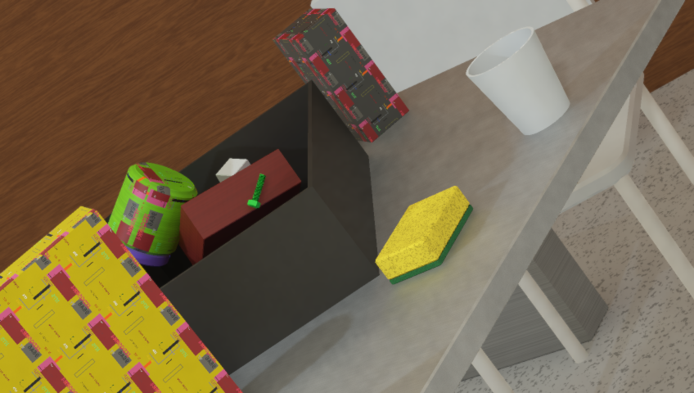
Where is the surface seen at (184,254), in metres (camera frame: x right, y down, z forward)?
(-0.203, 0.072, 2.445)

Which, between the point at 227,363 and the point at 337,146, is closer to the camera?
the point at 227,363

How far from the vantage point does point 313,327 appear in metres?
2.03

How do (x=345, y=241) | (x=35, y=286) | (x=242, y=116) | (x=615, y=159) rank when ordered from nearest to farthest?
(x=35, y=286) → (x=345, y=241) → (x=615, y=159) → (x=242, y=116)

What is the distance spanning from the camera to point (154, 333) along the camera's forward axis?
5.521 feet

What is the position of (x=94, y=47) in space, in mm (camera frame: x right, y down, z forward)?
(-621, -365, 4823)

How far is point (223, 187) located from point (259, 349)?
0.845 ft

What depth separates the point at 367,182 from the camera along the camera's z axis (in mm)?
2296

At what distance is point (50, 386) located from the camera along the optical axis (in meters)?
1.65

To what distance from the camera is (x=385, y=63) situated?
3.47 m

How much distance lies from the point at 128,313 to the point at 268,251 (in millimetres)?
369

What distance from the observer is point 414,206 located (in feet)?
6.69

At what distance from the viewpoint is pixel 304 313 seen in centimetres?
204.8

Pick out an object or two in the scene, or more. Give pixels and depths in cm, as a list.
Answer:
- jar [150,211]: 227.8 cm

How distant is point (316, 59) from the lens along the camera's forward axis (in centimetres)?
241.6

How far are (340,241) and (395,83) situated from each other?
1487 mm

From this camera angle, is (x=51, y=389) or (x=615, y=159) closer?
(x=51, y=389)

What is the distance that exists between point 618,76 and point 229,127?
281.8cm
